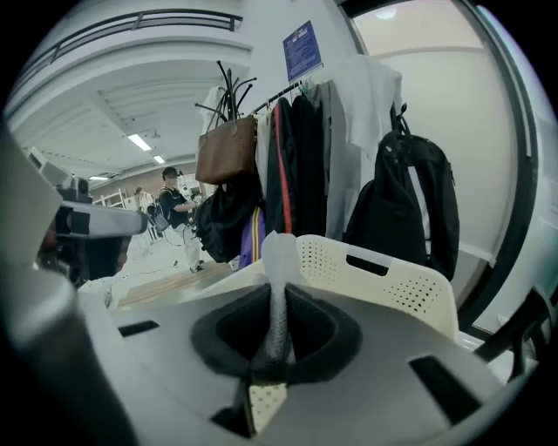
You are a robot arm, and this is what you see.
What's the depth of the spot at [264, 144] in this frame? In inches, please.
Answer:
I'd say 22.0in.
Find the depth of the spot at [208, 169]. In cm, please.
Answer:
Approximately 55.5cm.
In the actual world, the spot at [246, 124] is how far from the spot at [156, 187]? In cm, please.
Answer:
I get 474.0cm.
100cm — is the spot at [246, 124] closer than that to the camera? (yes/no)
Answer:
yes
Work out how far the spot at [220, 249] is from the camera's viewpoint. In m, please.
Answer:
0.727m or so.
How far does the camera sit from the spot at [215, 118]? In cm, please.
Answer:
About 59.4cm from the camera.
